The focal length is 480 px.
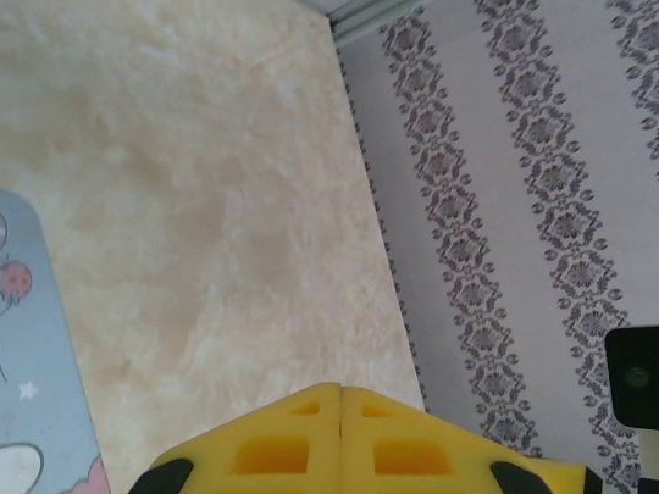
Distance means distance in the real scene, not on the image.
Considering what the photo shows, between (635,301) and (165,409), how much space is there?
510mm

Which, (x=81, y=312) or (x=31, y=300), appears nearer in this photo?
(x=31, y=300)

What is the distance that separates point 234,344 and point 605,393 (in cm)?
45.7

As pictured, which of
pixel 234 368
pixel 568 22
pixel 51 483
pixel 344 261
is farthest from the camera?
pixel 568 22

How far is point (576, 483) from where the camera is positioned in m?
0.177

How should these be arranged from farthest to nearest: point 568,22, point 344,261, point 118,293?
point 568,22
point 344,261
point 118,293

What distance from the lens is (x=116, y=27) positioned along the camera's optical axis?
322 millimetres

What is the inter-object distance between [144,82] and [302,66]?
23.7 cm

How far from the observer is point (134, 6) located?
340 mm

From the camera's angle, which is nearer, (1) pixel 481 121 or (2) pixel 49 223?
(2) pixel 49 223

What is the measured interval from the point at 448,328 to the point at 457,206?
16.4 cm

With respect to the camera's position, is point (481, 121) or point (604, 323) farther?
point (481, 121)

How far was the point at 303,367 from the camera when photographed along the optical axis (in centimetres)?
41.0

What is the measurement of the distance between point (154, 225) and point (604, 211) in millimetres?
491

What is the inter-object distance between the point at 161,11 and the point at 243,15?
0.113 metres

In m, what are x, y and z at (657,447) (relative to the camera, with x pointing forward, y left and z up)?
(0.191, -0.132, -0.080)

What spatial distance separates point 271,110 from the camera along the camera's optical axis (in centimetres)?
45.9

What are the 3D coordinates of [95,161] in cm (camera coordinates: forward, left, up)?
(28.7, 14.0, 5.1)

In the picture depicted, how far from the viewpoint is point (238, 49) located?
0.436m

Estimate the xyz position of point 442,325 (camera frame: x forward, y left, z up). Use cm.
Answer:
(65.1, -15.3, -10.6)

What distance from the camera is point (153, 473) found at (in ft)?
0.202

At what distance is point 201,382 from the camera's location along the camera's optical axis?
0.316 metres

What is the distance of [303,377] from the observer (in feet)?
1.334
